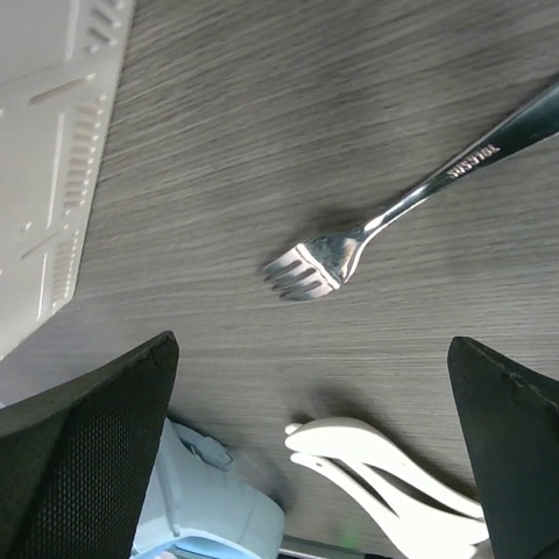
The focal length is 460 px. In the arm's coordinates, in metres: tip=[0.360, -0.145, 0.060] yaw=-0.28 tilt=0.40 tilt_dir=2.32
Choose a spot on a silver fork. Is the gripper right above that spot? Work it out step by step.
Silver fork: pixel (318, 267)
Where the gripper would land: (354, 266)
Error right in the image ≈ -0.015 m
Error up in the image ≈ -0.003 m
Image right, in the arm's axes = (cos(yaw), sin(yaw)) = (cos(-0.28), sin(-0.28)) = (0.961, -0.276)
Image up, in the arm's axes = (-sin(yaw), cos(yaw)) = (0.276, 0.961)
Move = error right × image right + error up × image up = -0.015 × (0.961, -0.276) + (-0.003) × (0.276, 0.961) = (-0.015, 0.001) m
Target = tip + move = (0.360, -0.145) + (-0.015, 0.001) = (0.345, -0.144) m
Distance to move = √((-0.015)² + 0.001²) = 0.015 m
Lined up (within 0.02 m)? 0.015 < 0.02, so yes
